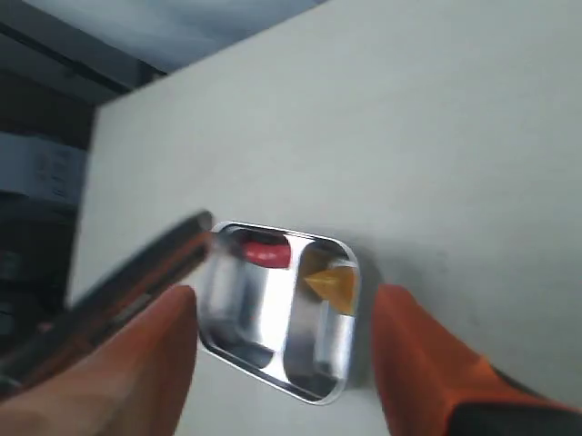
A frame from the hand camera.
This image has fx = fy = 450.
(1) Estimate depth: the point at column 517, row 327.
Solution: Around 35.9 centimeters
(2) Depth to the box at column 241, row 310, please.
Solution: Around 56.8 centimeters
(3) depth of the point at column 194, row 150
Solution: Around 73.0 centimeters
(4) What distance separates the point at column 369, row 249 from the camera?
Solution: Around 46.7 centimeters
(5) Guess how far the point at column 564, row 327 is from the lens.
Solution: Around 33.9 centimeters
